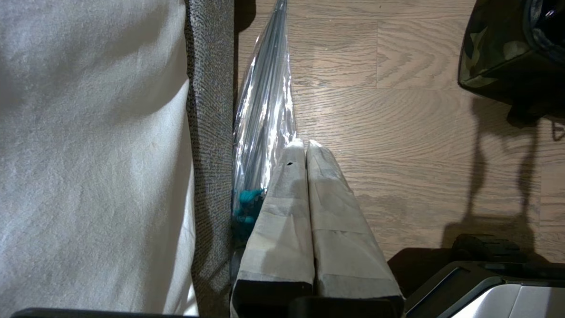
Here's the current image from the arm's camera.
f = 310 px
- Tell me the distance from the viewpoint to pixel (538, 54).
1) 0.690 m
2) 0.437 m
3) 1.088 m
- 2
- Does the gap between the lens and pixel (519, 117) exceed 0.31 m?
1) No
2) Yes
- 2
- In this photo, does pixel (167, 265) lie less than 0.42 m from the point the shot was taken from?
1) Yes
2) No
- 1
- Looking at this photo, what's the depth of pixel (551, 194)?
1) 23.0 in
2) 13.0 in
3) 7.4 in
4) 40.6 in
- 1
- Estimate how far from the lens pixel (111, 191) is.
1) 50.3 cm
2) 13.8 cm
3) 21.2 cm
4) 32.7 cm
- 2
